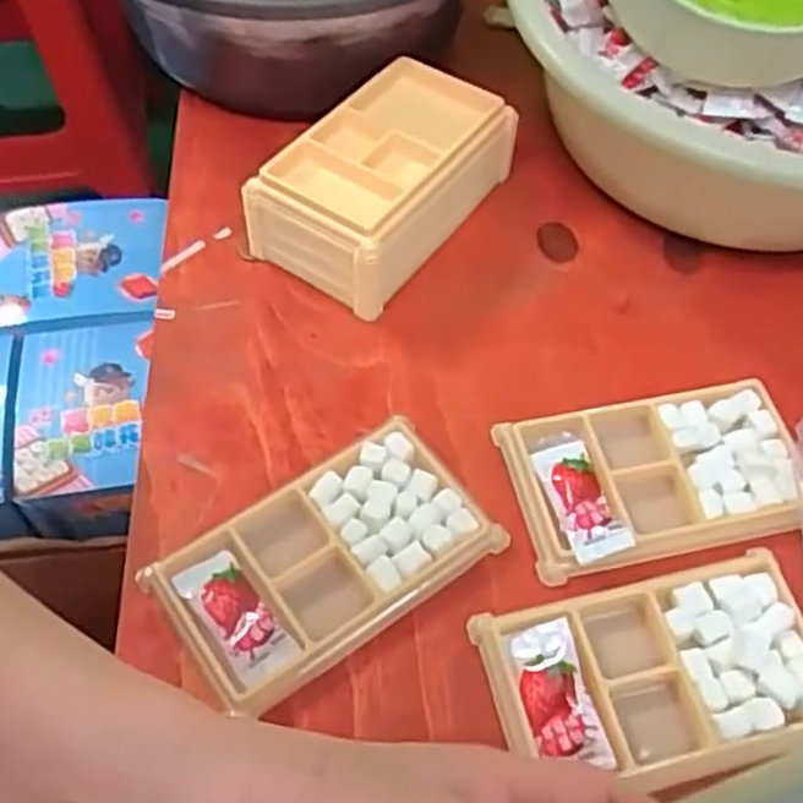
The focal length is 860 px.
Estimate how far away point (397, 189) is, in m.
0.43
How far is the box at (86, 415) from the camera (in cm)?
73.7
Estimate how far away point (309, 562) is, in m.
0.36
